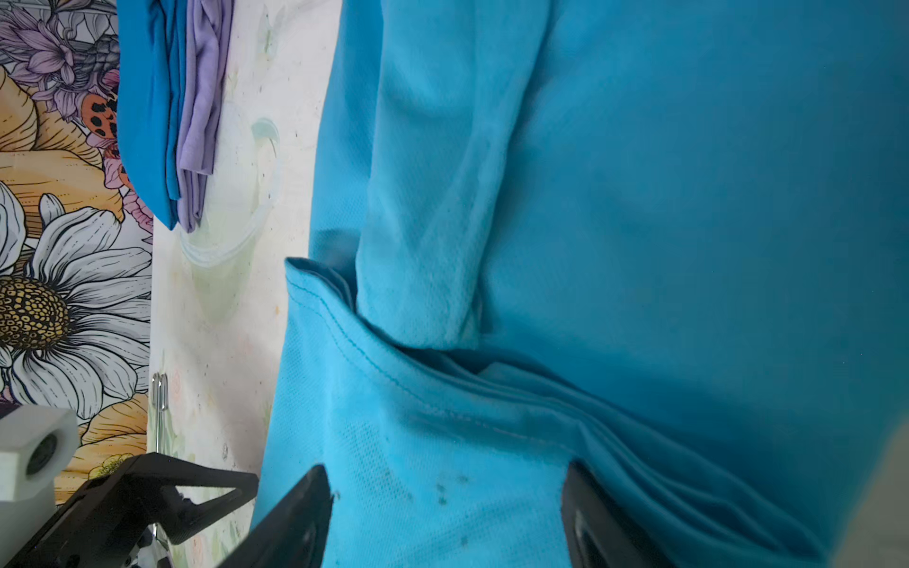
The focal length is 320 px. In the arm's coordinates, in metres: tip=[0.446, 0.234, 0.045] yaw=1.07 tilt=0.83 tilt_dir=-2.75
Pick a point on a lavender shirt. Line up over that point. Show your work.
Lavender shirt: at (201, 98)
Going straight down, the gripper lands at: (461, 469)
Gap right in the image: about -0.286 m
Gap up in the image: about 0.222 m
Image right, in the arm's axes = (cos(yaw), sin(yaw)) = (cos(1.07), sin(1.07)) = (0.480, 0.877)
Image up, in the arm's axes = (-sin(yaw), cos(yaw)) = (-0.877, 0.480)
Move = gap right * image right + gap up * image up = -0.286 * (0.480, 0.877) + 0.222 * (-0.877, 0.480) = (-0.332, -0.144) m
New position = tip + move = (0.446, 0.234) + (-0.332, -0.144) = (0.114, 0.090) m
Length of the move = sqrt((-0.332)^2 + (-0.144)^2) = 0.362 m
Lined up to begin with (within 0.02 m)? 0.362 >= 0.02, so no
